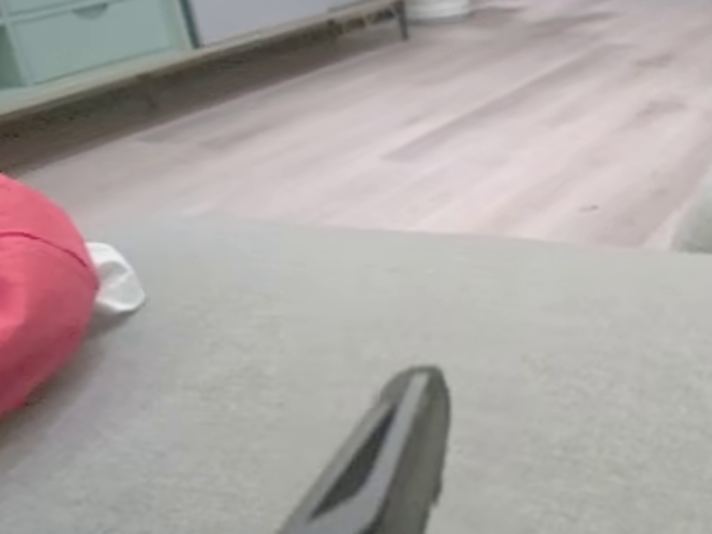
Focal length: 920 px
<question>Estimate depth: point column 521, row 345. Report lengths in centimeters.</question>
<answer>37.4 cm.</answer>
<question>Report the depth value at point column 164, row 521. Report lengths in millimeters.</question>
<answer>322 mm.</answer>
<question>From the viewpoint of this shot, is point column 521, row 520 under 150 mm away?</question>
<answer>Nope.</answer>
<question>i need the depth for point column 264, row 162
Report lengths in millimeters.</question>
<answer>2192 mm.</answer>
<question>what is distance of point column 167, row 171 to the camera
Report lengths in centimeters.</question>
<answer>221.5 cm.</answer>
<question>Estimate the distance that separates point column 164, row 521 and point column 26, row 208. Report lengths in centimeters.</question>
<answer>18.1 cm.</answer>
